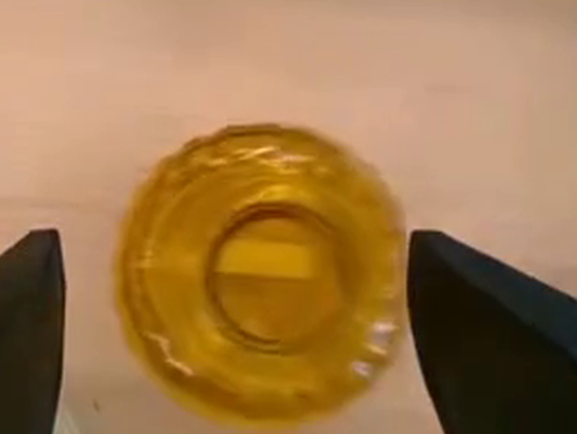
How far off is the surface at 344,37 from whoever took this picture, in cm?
23.4
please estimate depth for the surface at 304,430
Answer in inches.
9.0
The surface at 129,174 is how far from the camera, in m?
0.223
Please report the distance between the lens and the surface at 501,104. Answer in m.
0.240
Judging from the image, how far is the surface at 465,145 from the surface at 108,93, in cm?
11.3
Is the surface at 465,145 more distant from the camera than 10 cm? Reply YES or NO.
YES
